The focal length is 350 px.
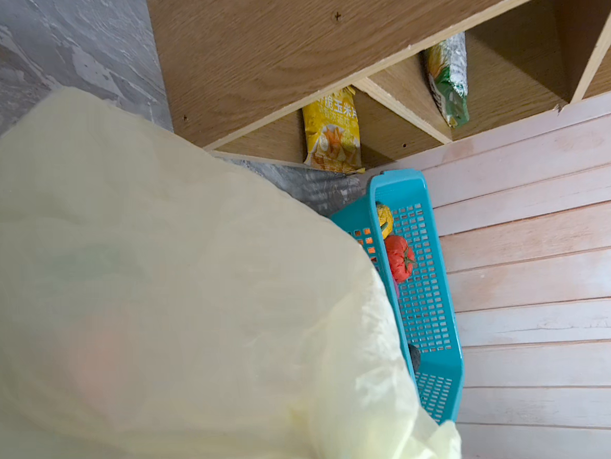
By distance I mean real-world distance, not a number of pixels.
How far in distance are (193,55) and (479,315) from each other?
0.587 metres

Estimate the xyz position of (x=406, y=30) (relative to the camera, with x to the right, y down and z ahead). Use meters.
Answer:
(0.059, -0.106, 0.204)

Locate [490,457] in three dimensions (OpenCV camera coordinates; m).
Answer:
(0.364, 0.419, 0.626)

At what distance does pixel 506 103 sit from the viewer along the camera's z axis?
43.9 centimetres

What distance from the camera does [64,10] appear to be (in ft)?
0.881

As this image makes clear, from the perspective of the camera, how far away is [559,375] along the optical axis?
550 mm

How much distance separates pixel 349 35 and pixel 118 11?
194mm

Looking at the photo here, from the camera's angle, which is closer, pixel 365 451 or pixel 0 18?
pixel 365 451

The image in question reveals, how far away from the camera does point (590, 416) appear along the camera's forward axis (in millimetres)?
529

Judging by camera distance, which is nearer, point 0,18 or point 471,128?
point 0,18

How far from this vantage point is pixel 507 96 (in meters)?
0.437

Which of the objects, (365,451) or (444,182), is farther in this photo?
(444,182)

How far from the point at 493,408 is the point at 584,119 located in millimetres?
494

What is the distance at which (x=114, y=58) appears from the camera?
0.291 m

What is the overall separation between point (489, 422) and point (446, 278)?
28.8 cm

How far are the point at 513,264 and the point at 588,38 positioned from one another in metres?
0.387

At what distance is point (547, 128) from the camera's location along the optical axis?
53.0cm

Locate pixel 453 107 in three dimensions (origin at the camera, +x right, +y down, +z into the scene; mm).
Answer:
(168, -127, 386)

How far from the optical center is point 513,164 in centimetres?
56.1

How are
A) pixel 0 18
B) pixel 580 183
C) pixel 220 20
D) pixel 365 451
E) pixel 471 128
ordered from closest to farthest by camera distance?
1. pixel 365 451
2. pixel 0 18
3. pixel 220 20
4. pixel 471 128
5. pixel 580 183

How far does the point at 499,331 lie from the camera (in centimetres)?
59.6

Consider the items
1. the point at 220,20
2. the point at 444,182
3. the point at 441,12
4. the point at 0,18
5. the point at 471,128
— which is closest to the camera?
the point at 441,12

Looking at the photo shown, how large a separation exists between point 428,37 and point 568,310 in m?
0.550
